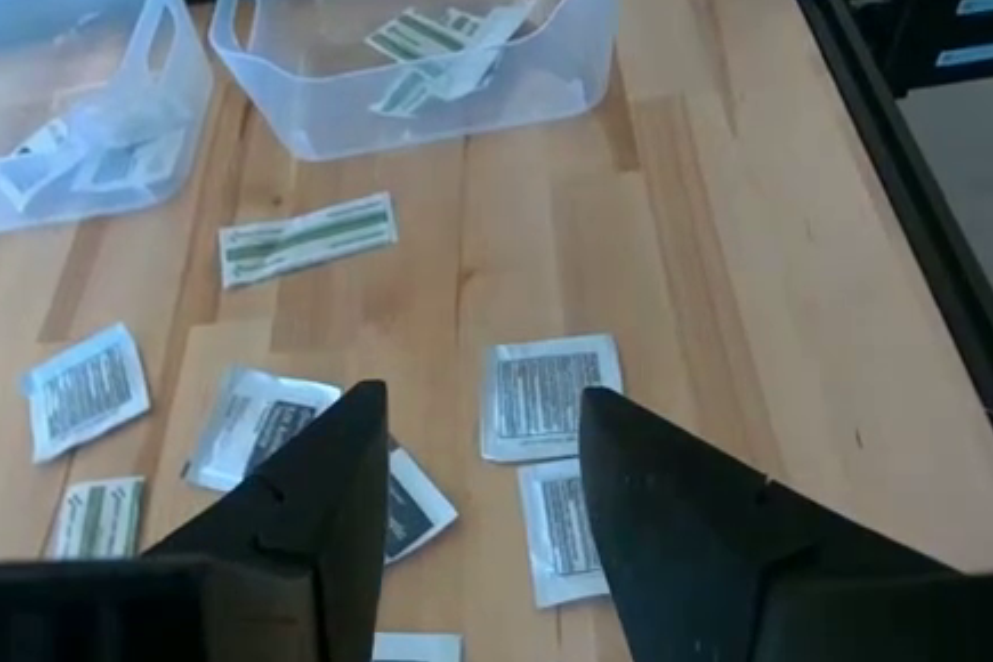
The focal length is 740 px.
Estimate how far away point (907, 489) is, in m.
0.244
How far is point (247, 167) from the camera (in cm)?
41.4
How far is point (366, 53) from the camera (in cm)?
44.6
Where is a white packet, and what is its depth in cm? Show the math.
Pixel: (567, 574)
Opposite edges: (542, 464), (573, 598)
Size in pixels = sqrt((573 - 542)^2 + (598 - 464)^2) = 138 px
Actual size ≈ 4.7 cm
Distance from the camera = focal length * actual size / size in pixels = 740 * 4.7 / 138 = 25.2 cm
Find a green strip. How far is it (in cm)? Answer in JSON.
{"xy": [259, 249], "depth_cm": 37.3}
